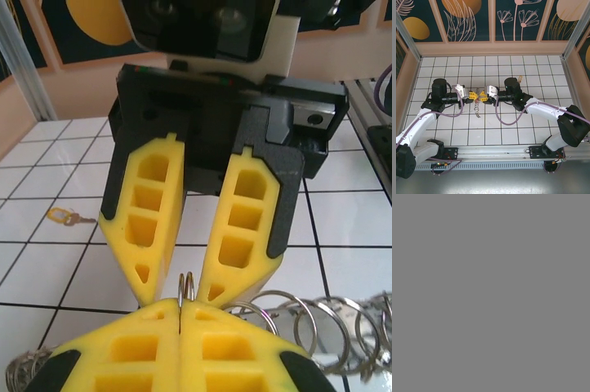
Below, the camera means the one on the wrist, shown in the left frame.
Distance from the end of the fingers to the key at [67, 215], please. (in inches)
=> 17.5
